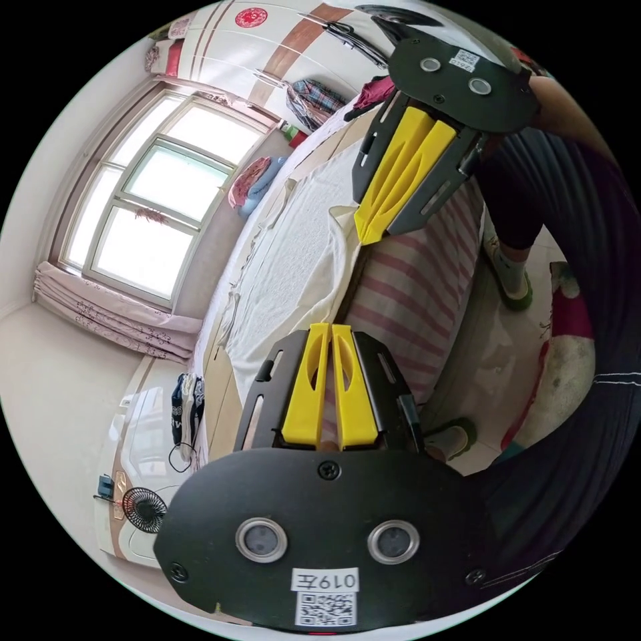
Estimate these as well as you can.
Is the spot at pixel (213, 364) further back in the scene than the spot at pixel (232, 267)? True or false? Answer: False.
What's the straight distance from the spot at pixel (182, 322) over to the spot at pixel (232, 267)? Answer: Approx. 137 centimetres.
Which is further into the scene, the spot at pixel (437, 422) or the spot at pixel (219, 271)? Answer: The spot at pixel (219, 271).
